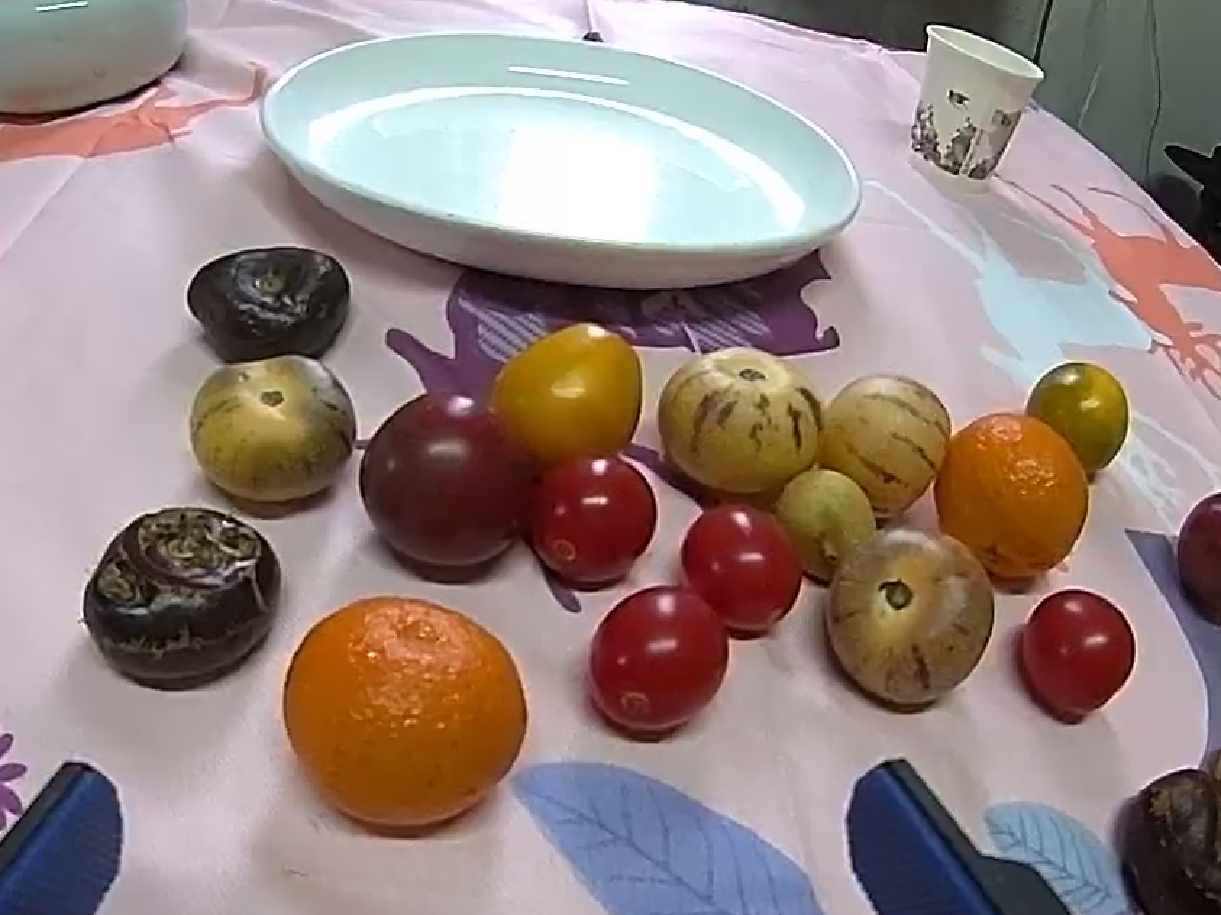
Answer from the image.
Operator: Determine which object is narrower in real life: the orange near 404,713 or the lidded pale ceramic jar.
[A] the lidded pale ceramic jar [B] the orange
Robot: [B]
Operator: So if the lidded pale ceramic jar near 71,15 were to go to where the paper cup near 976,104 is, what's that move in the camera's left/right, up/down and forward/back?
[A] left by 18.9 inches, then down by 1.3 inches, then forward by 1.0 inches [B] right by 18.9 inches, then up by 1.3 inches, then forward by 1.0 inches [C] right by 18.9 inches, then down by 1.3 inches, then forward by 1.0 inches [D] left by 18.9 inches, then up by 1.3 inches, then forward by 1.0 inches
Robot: [C]
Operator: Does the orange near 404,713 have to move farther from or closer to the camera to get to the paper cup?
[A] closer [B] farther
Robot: [B]
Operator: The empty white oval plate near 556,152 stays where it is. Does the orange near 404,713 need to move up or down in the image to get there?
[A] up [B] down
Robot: [A]
